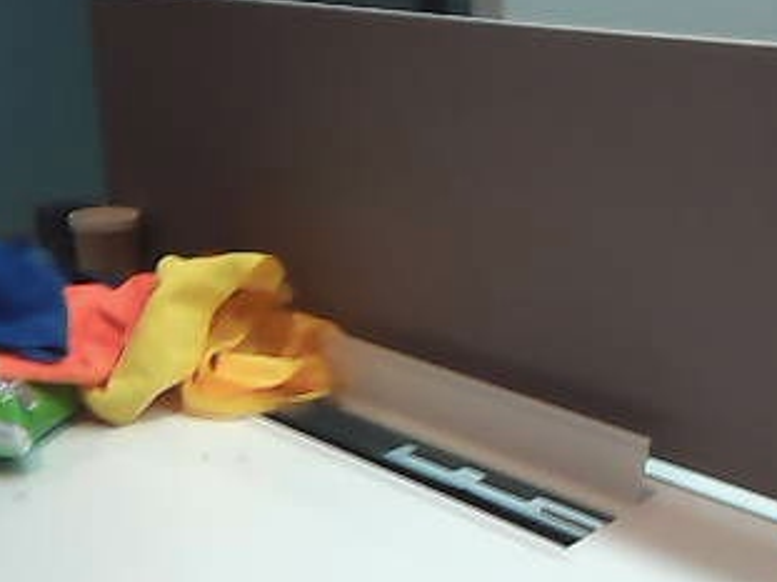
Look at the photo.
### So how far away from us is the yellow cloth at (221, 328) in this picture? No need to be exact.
~106 centimetres.

